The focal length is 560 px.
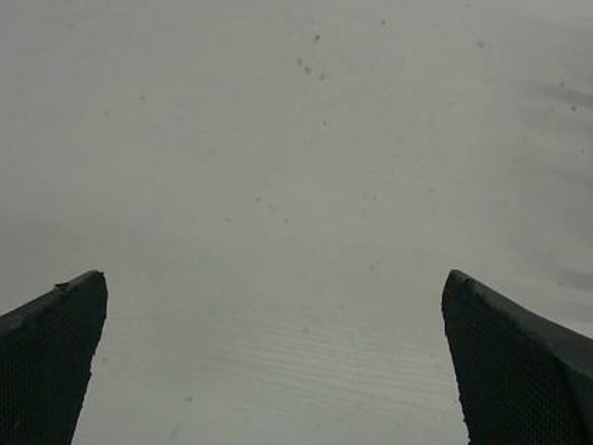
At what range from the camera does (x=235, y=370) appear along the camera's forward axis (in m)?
0.380

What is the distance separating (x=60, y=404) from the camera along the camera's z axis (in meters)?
0.121

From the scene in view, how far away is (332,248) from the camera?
0.426 meters

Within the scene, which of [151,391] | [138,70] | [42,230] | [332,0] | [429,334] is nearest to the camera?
[151,391]

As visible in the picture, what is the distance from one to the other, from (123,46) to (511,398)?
435 mm

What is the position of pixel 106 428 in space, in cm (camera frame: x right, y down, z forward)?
(-12.1, 13.1, 35.2)

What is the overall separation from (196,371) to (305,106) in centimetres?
23.2

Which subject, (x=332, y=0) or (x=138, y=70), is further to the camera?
(x=332, y=0)

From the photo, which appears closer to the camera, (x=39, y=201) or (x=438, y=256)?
(x=39, y=201)

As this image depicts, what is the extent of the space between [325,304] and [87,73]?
261mm

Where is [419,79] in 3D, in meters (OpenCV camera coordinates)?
(0.112, -0.130, 0.503)

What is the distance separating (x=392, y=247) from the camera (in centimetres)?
43.6

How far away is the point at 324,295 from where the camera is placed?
41.1 cm

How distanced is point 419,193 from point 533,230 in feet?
0.341

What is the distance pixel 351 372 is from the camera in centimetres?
39.5

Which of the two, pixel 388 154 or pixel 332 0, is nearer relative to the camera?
pixel 388 154

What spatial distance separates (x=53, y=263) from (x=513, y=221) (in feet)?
1.188

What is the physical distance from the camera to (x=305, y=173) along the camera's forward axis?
0.445 meters

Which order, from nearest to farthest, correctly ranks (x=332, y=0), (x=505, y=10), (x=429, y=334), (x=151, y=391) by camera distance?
1. (x=151, y=391)
2. (x=429, y=334)
3. (x=332, y=0)
4. (x=505, y=10)

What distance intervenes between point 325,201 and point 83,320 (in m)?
0.316

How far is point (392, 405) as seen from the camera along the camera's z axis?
0.392 meters

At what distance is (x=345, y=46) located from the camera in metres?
0.500

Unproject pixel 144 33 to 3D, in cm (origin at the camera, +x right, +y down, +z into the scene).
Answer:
(-12.7, -15.9, 46.4)
